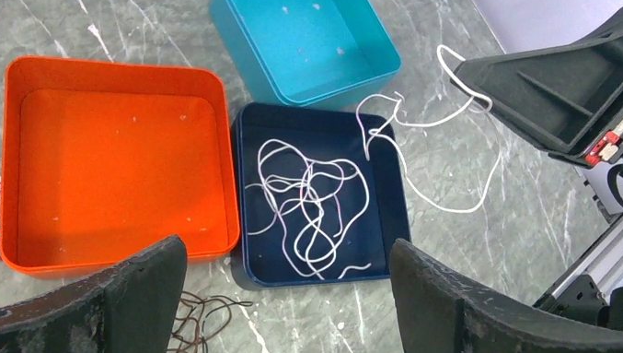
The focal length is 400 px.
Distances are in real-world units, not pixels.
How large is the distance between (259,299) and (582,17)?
0.658 m

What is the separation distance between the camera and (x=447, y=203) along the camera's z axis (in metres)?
0.540

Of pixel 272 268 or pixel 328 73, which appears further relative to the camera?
pixel 328 73

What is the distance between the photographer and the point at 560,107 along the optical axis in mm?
243

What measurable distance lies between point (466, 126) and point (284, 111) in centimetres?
31.4

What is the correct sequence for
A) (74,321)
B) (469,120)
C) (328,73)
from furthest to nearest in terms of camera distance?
(469,120)
(328,73)
(74,321)

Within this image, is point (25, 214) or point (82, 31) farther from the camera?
point (82, 31)

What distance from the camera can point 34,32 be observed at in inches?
15.71

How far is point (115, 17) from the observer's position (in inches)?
17.30

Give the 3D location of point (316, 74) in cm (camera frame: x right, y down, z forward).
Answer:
(0.6, -13.1, 51.9)

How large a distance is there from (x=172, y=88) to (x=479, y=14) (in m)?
0.561

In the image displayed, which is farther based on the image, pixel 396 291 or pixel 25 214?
pixel 25 214

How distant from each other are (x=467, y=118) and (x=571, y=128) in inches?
15.08

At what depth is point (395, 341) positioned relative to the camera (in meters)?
0.443

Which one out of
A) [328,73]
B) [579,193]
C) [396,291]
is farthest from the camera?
[579,193]

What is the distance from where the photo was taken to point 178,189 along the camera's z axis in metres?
0.402

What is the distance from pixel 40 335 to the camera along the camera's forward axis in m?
0.064

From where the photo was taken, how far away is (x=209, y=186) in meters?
0.415

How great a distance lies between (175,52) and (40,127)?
162 mm

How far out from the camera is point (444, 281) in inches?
3.88

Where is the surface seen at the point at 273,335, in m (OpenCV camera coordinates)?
(-0.038, 0.161, 0.393)

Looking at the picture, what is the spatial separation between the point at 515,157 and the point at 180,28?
1.695ft

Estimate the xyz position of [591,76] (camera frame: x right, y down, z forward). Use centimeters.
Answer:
(16.5, -5.8, 23.9)
